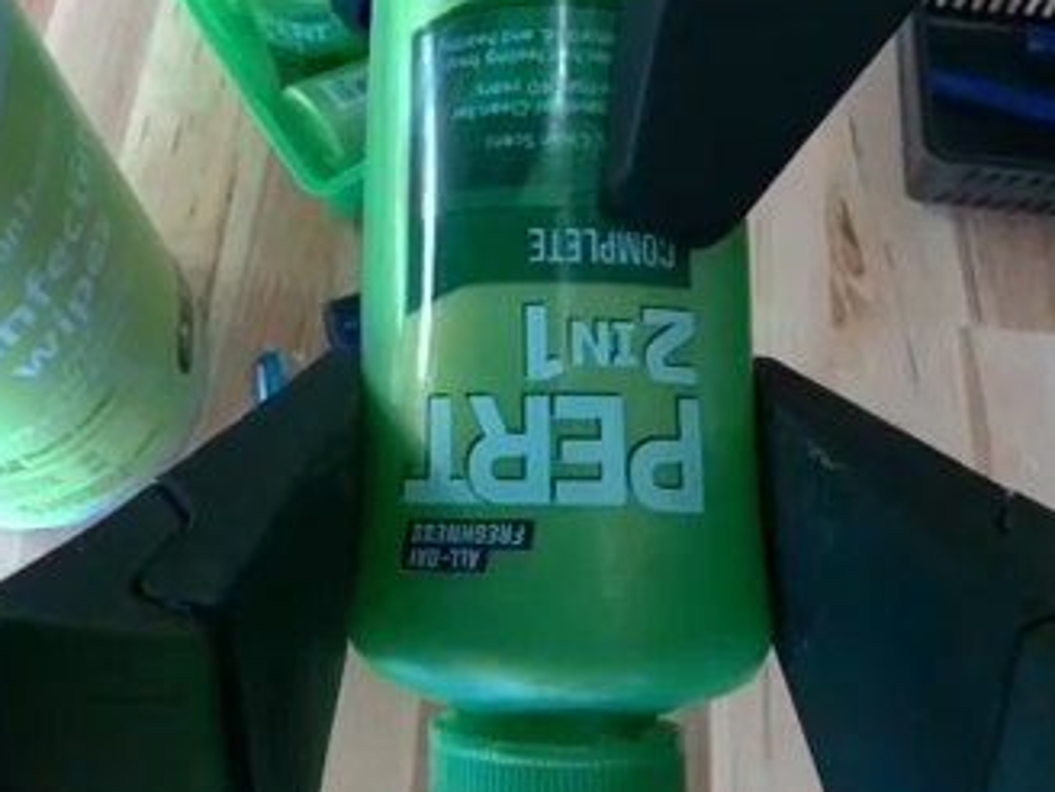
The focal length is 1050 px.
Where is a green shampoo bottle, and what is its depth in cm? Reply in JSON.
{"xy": [558, 590], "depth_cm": 8.6}
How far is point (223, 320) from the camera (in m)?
0.37
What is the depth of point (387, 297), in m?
0.10
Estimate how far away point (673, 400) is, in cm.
9.1
